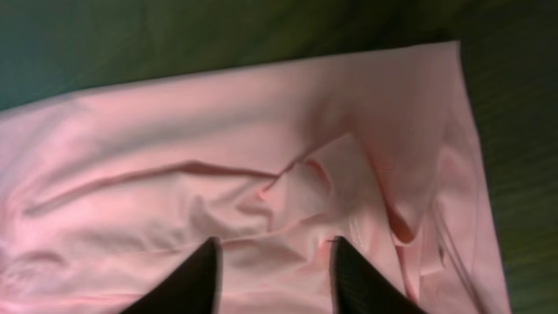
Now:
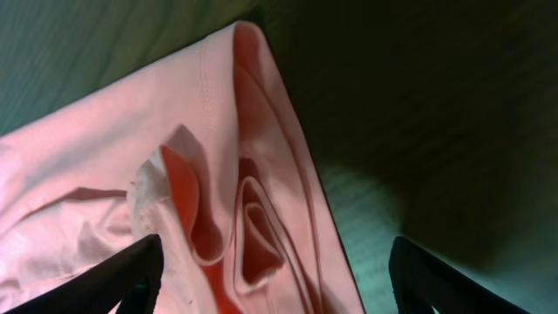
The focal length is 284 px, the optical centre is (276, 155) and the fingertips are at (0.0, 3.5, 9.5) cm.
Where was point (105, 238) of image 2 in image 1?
[224, 217]
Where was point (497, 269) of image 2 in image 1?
out of view
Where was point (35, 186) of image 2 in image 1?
[121, 153]
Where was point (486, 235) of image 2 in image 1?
out of view
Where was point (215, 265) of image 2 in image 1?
[402, 247]
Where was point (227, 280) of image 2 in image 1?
[408, 262]
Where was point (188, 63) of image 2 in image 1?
[387, 64]
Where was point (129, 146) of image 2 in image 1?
[274, 131]
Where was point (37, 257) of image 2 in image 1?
[104, 229]
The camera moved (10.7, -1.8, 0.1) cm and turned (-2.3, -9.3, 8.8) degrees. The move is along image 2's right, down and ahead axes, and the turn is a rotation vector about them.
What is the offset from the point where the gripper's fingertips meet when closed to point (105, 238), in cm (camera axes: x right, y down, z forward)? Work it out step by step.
Same point in image 1: (224, 217)
Lens distortion: small
With the camera's turn undone = (224, 217) rotated by (2.3, 9.3, -8.8) degrees = (280, 208)
Disparity in x = 280 - 105 = 175 px
Pixels from centre = 280 - 276 = 4 px
Depth = (focal length * move right - pixels from centre * move ahead) / disparity = (284 * 10.7 - 4 * 0.1) / 175 = (3038.8 - 0.4) / 175 = 3038.4 / 175 = 17.4 cm
Right of the camera = (x - centre x) * depth / focal length = (105 - 276) * 17.4 / 284 = -10.5 cm
Down from the camera = (y - centre y) * depth / focal length = (238 - 155) * 17.4 / 284 = 5.1 cm
Offset = (right, down, depth) - fingertips = (-10.5, 5.1, 17.4) - (0.0, 3.5, 9.5) = (-10.5, 1.6, 7.9) cm
Between the fingers? no
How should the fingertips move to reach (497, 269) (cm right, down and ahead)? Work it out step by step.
Same point in image 1: out of view, so can't triangulate
Estimated depth: about 9.4 cm
Right of the camera = (x - centre x) * depth / focal length = (497 - 276) * 9.4 / 284 = 7.3 cm
Down from the camera = (y - centre y) * depth / focal length = (269 - 155) * 9.4 / 284 = 3.8 cm
Offset = (right, down, depth) - fingertips = (7.3, 3.8, 9.4) - (0.0, 3.5, 9.5) = (7.3, 0.3, -0.1) cm
Between the fingers? no
